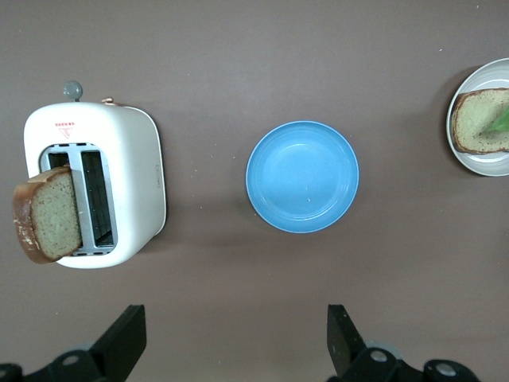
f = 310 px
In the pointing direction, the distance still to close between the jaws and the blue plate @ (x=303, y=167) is forty centimetres.
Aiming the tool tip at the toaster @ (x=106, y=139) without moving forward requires eighteen centimetres to the left and eleven centimetres up.
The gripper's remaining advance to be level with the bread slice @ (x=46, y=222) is nineteen centimetres.
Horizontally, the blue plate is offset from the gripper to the right.
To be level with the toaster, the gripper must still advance twenty-three centimetres.
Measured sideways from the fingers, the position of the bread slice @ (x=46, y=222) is twenty-three centimetres to the left.
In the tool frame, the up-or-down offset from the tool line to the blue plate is eight centimetres up.
